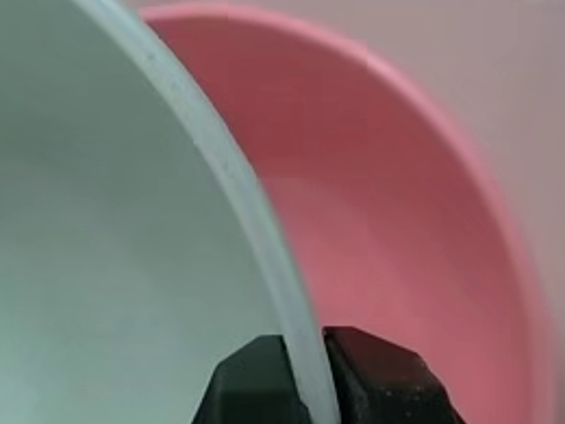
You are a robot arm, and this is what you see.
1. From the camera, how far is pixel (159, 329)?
4 inches
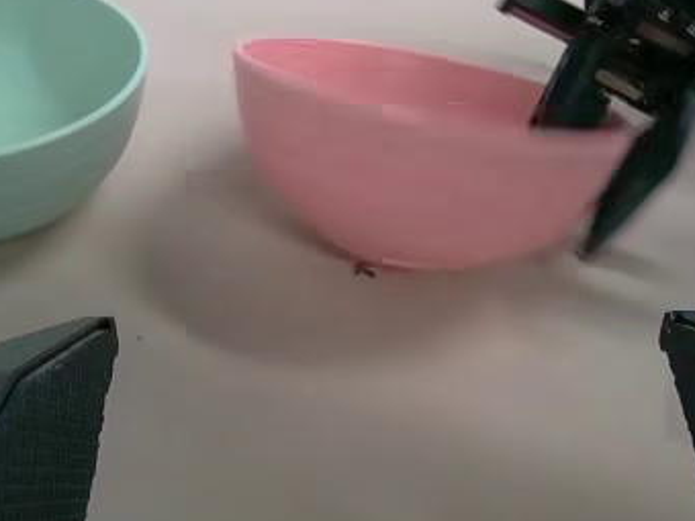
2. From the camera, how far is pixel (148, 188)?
12 inches
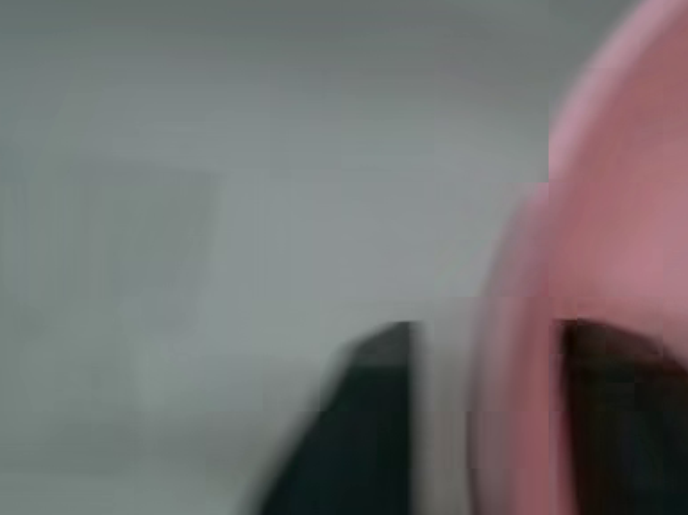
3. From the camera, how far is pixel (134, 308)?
5 inches
